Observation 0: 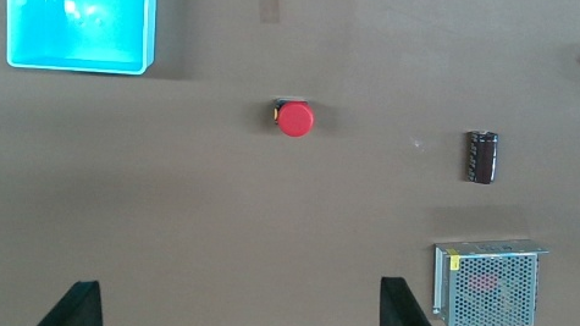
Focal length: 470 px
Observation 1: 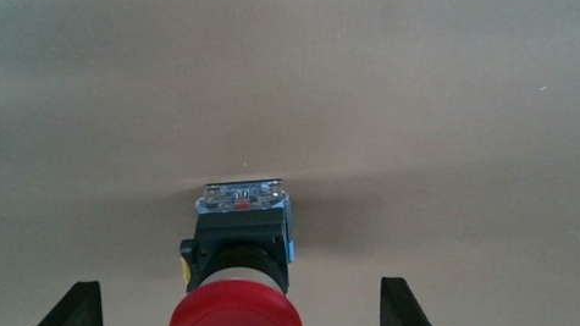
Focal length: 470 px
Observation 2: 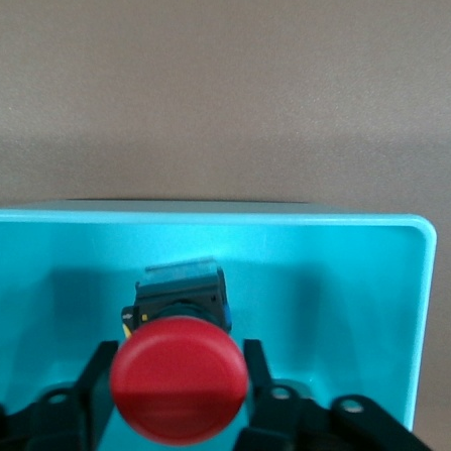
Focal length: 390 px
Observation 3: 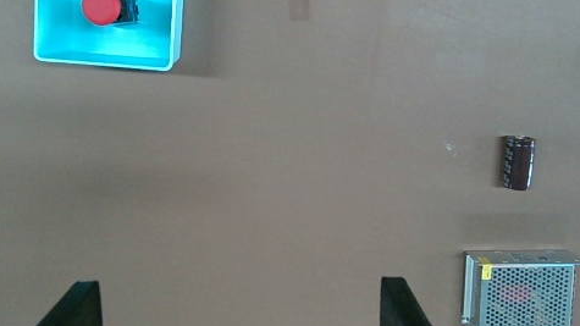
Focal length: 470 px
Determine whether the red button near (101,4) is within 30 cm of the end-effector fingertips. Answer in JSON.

{"value": false}

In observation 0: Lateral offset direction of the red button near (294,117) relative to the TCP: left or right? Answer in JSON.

{"value": "right"}

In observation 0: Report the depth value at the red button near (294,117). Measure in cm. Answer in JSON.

{"value_cm": 51.0}

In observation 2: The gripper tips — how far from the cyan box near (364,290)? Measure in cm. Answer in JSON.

{"value_cm": 8.0}

